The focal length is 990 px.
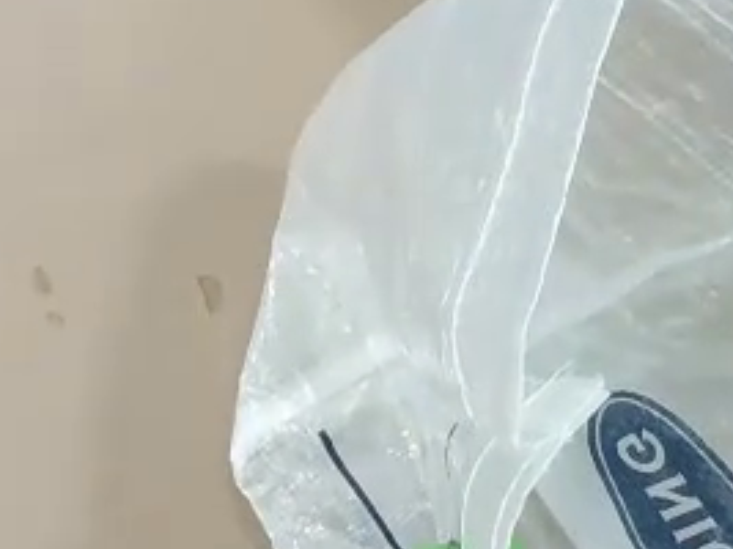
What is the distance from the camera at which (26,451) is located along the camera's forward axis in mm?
325

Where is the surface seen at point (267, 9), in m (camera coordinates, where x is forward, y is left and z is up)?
(0.383, 0.041, 0.104)

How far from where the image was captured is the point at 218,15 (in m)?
0.377

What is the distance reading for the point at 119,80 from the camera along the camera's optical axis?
0.362 m

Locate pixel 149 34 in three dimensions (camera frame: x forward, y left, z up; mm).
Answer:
(369, 84, 92)

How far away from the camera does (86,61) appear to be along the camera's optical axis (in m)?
0.360

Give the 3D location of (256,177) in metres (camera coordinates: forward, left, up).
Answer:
(0.367, 0.041, 0.036)

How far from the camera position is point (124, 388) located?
1.108ft

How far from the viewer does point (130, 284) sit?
0.347 metres

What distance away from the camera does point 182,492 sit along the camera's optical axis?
1.097 feet

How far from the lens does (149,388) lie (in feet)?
1.115

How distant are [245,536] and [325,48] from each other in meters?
0.188

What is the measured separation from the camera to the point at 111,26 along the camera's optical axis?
36.5 cm
